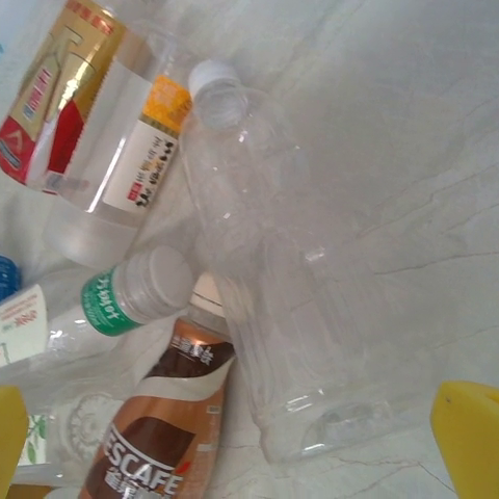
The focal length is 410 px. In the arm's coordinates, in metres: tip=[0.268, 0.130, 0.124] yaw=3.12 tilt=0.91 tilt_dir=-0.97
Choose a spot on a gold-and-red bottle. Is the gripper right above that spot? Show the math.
Gold-and-red bottle: at (50, 93)
Going straight down, the gripper lands at: (381, 377)
Offset right in the picture ≈ -0.188 m
Offset up in the picture ≈ 0.189 m
Picture right, in the arm's axes = (cos(yaw), sin(yaw)) = (cos(3.12), sin(3.12)) = (-1.000, 0.022)
Picture up, in the arm's axes = (-sin(yaw), cos(yaw)) = (-0.022, -1.000)
Move = offset right × picture right + offset up × picture up = -0.188 × (-1.000, 0.022) + 0.189 × (-0.022, -1.000) = (0.184, -0.193) m
Target = tip + move = (0.268, 0.130) + (0.184, -0.193) = (0.452, -0.063) m
Length of the move = √(0.184² + (-0.193)²) = 0.267 m
Lined up (within 0.02 m)? 0.267 ≥ 0.02, so no
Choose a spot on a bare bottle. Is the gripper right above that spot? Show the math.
Bare bottle: at (279, 292)
Going straight down, the gripper lands at: (381, 377)
Offset right in the picture ≈ -0.050 m
Offset up in the picture ≈ 0.042 m
Picture right, in the arm's axes = (cos(yaw), sin(yaw)) = (cos(3.12), sin(3.12)) = (-1.000, 0.022)
Picture up, in the arm's axes = (-sin(yaw), cos(yaw)) = (-0.022, -1.000)
Move = offset right × picture right + offset up × picture up = -0.050 × (-1.000, 0.022) + 0.042 × (-0.022, -1.000) = (0.049, -0.043) m
Target = tip + move = (0.268, 0.130) + (0.049, -0.043) = (0.317, 0.087) m
Length of the move = √(0.049² + (-0.043)²) = 0.065 m
Lined up (within 0.02 m)? 0.065 ≥ 0.02, so no
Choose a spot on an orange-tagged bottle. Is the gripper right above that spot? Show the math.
Orange-tagged bottle: at (141, 157)
Going straight down, the gripper lands at: (381, 377)
Offset right in the picture ≈ -0.120 m
Offset up in the picture ≈ 0.127 m
Picture right, in the arm's axes = (cos(yaw), sin(yaw)) = (cos(3.12), sin(3.12)) = (-1.000, 0.022)
Picture up, in the arm's axes = (-sin(yaw), cos(yaw)) = (-0.022, -1.000)
Move = offset right × picture right + offset up × picture up = -0.120 × (-1.000, 0.022) + 0.127 × (-0.022, -1.000) = (0.117, -0.130) m
Target = tip + move = (0.268, 0.130) + (0.117, -0.130) = (0.385, 0.000) m
Length of the move = √(0.117² + (-0.130)²) = 0.175 m
Lined up (within 0.02 m)? 0.175 ≥ 0.02, so no
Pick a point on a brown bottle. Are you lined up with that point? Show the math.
Brown bottle: at (153, 438)
Going straight down, the gripper lands at: (381, 377)
Offset right in the picture ≈ -0.092 m
Offset up in the picture ≈ -0.027 m
Picture right, in the arm's axes = (cos(yaw), sin(yaw)) = (cos(3.12), sin(3.12)) = (-1.000, 0.022)
Picture up, in the arm's axes = (-sin(yaw), cos(yaw)) = (-0.022, -1.000)
Move = offset right × picture right + offset up × picture up = -0.092 × (-1.000, 0.022) + (-0.027) × (-0.022, -1.000) = (0.093, 0.025) m
Target = tip + move = (0.268, 0.130) + (0.093, 0.025) = (0.361, 0.155) m
Length of the move = √(0.093² + 0.025²) = 0.096 m
Lined up (within 0.02 m)? 0.096 ≥ 0.02, so no
